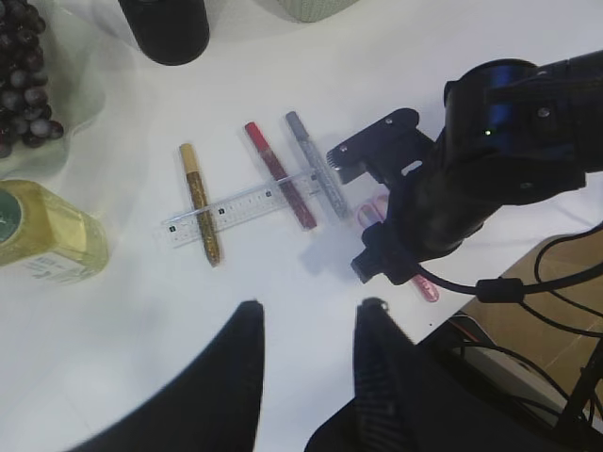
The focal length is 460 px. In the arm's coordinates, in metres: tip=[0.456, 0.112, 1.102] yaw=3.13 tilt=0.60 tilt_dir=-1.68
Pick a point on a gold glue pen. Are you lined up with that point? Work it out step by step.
Gold glue pen: pixel (187, 151)
Spot straight below the gripper: (281, 320)
Gap right in the picture ~ -0.101 m
Gap up in the picture ~ 0.169 m
Picture right, in the arm's axes = (cos(yaw), sin(yaw)) = (cos(3.13), sin(3.13)) = (-1.000, 0.012)
Picture up, in the arm's axes = (-sin(yaw), cos(yaw)) = (-0.012, -1.000)
Move = gap right * picture right + gap up * picture up = -0.101 * (-1.000, 0.012) + 0.169 * (-0.012, -1.000) = (0.099, -0.170) m
Goal = tip + move = (0.456, 0.112) + (0.099, -0.170) = (0.555, -0.058) m
Distance to move = sqrt(0.099**2 + (-0.170)**2) = 0.197 m
Lined up (within 0.02 m)? 0.197 >= 0.02, so no
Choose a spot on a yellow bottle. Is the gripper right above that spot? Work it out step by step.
Yellow bottle: pixel (51, 242)
Spot straight below the gripper: (281, 320)
Gap right in the picture ~ -0.168 m
Gap up in the picture ~ 0.054 m
Picture right, in the arm's axes = (cos(yaw), sin(yaw)) = (cos(3.13), sin(3.13)) = (-1.000, 0.012)
Picture up, in the arm's axes = (-sin(yaw), cos(yaw)) = (-0.012, -1.000)
Move = gap right * picture right + gap up * picture up = -0.168 * (-1.000, 0.012) + 0.054 * (-0.012, -1.000) = (0.167, -0.056) m
Goal = tip + move = (0.456, 0.112) + (0.167, -0.056) = (0.623, 0.056) m
Distance to move = sqrt(0.167**2 + (-0.056)**2) = 0.176 m
Lined up (within 0.02 m)? 0.176 >= 0.02, so no
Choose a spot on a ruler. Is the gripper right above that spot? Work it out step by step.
Ruler: pixel (262, 200)
Spot straight below the gripper: (281, 320)
Gap right in the picture ~ -0.022 m
Gap up in the picture ~ 0.120 m
Picture right, in the arm's axes = (cos(yaw), sin(yaw)) = (cos(3.13), sin(3.13)) = (-1.000, 0.012)
Picture up, in the arm's axes = (-sin(yaw), cos(yaw)) = (-0.012, -1.000)
Move = gap right * picture right + gap up * picture up = -0.022 * (-1.000, 0.012) + 0.120 * (-0.012, -1.000) = (0.021, -0.120) m
Goal = tip + move = (0.456, 0.112) + (0.021, -0.120) = (0.477, -0.008) m
Distance to move = sqrt(0.021**2 + (-0.120)**2) = 0.122 m
Lined up (within 0.02 m)? 0.122 >= 0.02, so no
